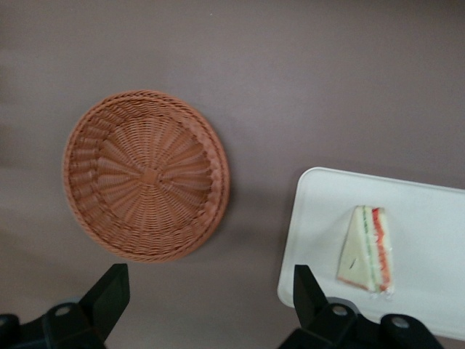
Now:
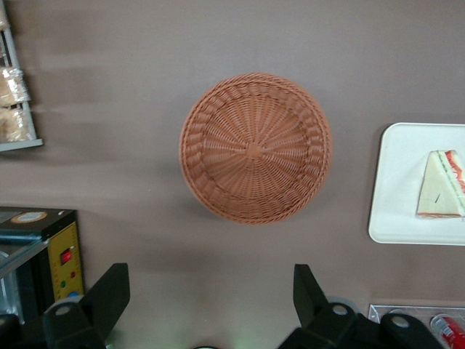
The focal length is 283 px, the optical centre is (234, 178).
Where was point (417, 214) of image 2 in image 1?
[337, 277]
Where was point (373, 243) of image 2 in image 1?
[285, 305]
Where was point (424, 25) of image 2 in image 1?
[351, 62]
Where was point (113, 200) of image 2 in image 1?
[1, 210]
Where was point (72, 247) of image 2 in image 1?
out of view
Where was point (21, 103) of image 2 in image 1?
out of view
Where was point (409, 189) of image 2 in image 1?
[329, 247]
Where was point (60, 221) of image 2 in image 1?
out of view
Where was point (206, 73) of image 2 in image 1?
[111, 85]
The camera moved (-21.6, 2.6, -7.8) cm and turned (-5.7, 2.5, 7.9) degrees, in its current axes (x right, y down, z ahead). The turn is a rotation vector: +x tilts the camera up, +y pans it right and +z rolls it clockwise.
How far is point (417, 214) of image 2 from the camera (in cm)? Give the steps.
Same point in image 1: (337, 277)
Lens distortion: small
Corrected for the turn = (337, 277) rotated by (5.7, -2.5, -7.9) degrees = (331, 232)
Shift in x = 331 − 417 = -86 px
Pixels from centre = 331 − 234 = 97 px
Depth = (focal length × move right − pixels from centre × move ahead) / shift = (283 × (-21.6) − 97 × (-7.8)) / (-86) = (-6112.8 − (-756.6)) / (-86) = -5356.2 / (-86) = 62.3 cm
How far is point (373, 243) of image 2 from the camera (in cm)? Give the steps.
Same point in image 1: (285, 305)
Lens distortion: small
Corrected for the turn = (285, 305) rotated by (5.7, -2.5, -7.9) degrees = (285, 265)
Shift in x = 285 − 373 = -88 px
Pixels from centre = 285 − 234 = 51 px
Depth = (focal length × move right − pixels from centre × move ahead) / shift = (283 × (-21.6) − 51 × (-7.8)) / (-88) = (-6112.8 − (-397.8)) / (-88) = -5715 / (-88) = 64.9 cm
